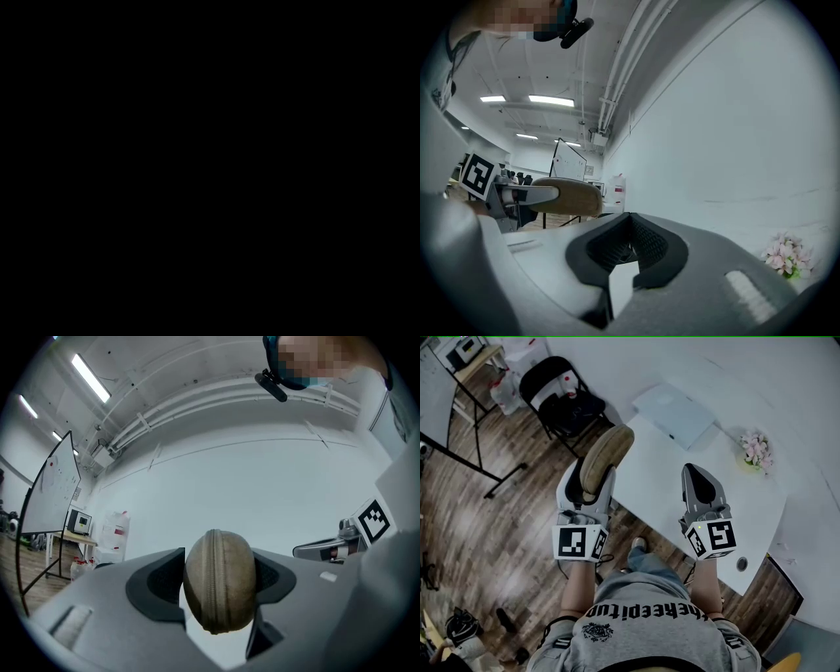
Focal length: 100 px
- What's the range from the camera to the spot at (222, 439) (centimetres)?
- It's 109 centimeters away.
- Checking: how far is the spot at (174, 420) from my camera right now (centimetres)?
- Depth: 194 centimeters.
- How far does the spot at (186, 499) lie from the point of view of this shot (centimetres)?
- Close to 88 centimeters.
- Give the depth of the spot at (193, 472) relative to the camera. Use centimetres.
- Close to 100 centimeters.
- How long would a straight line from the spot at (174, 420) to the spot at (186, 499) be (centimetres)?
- That's roughly 239 centimeters.
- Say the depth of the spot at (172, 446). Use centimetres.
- I'd estimate 139 centimeters.
